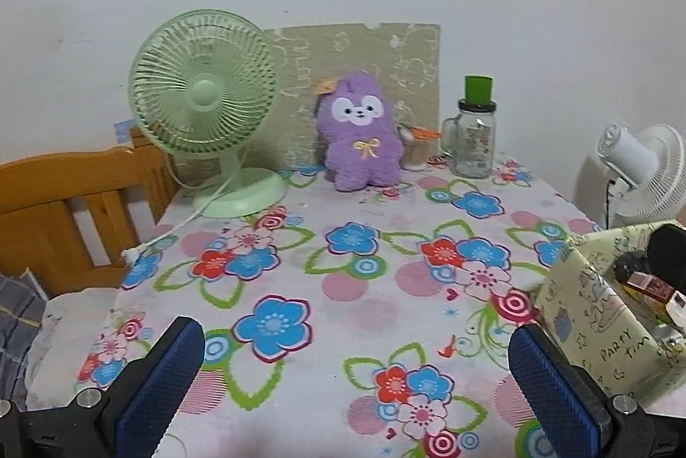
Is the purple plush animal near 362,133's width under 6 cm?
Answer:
No.
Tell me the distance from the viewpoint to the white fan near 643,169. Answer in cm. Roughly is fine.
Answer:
About 68 cm from the camera.
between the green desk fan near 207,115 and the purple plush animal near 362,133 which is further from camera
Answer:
The purple plush animal sits farther back.
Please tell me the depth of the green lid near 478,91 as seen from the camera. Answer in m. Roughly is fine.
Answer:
Roughly 0.60 m from the viewpoint.
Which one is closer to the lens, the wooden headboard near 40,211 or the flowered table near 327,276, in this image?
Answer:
That's the flowered table.
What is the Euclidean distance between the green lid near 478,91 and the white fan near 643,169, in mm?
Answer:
Somewhere around 493 mm.
